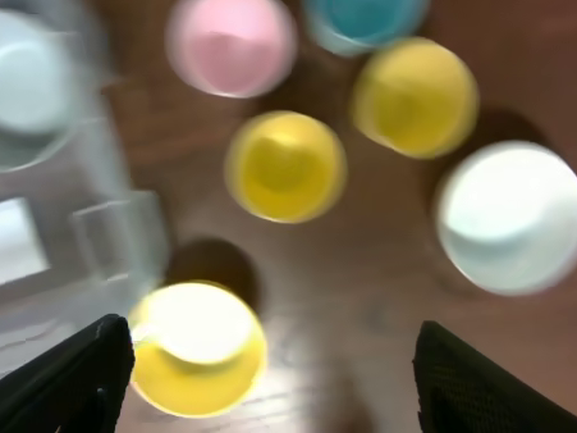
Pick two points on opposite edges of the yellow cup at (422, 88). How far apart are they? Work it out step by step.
Physical span ≈ 7.6 cm
Edges: (393, 148), (443, 47)
Span in the image = √((443 − 393)² + (148 − 47)²) = 113 px
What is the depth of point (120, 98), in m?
0.37
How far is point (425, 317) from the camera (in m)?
0.39
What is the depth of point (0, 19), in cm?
31.2
